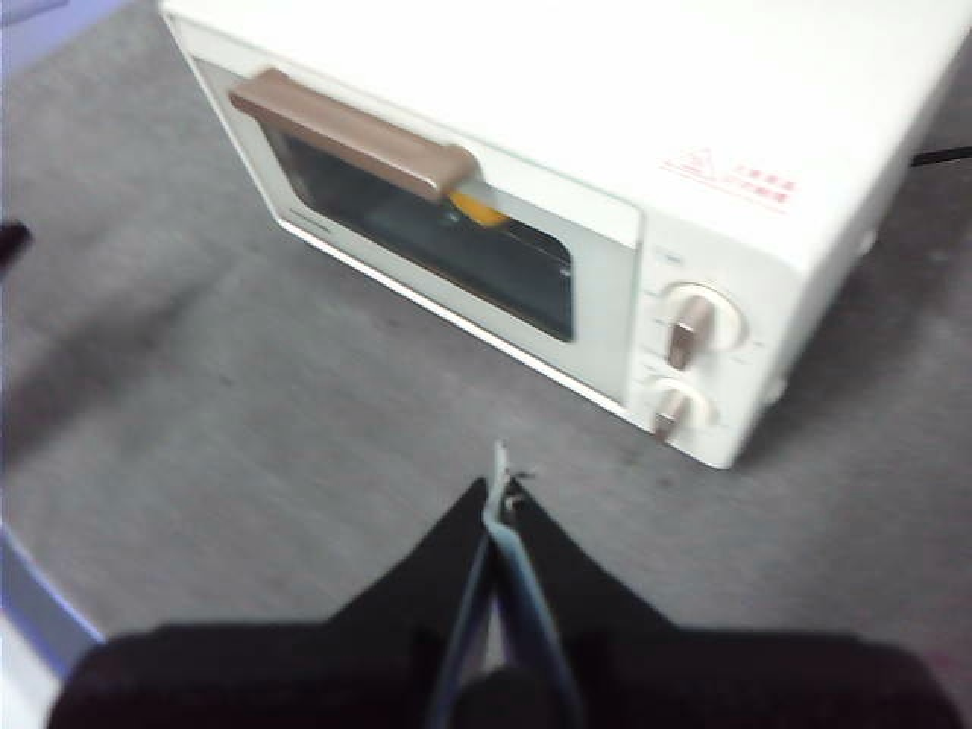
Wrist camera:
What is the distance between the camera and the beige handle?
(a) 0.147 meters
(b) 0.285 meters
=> b
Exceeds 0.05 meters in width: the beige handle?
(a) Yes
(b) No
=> b
